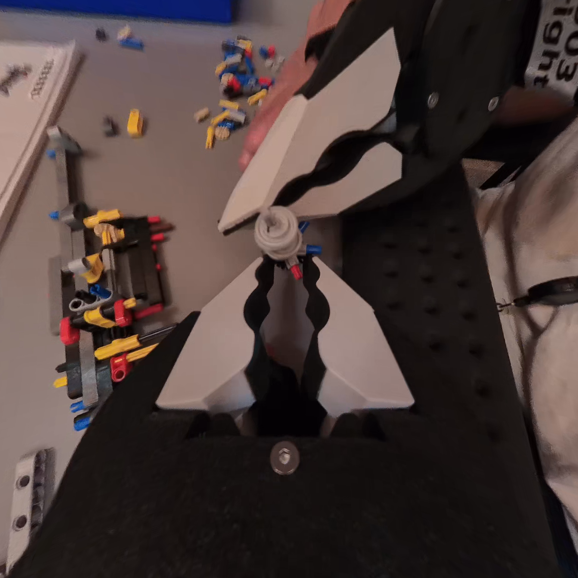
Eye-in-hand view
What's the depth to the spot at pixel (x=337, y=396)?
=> Somewhere near 68 millimeters.
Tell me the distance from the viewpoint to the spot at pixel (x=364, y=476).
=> Roughly 47 millimeters from the viewpoint.
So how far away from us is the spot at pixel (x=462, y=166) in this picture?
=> Approximately 198 millimeters.
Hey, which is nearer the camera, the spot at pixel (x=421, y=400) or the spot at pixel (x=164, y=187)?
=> That's the spot at pixel (x=421, y=400).
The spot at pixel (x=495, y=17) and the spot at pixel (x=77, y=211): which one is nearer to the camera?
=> It looks like the spot at pixel (x=495, y=17) is nearer.
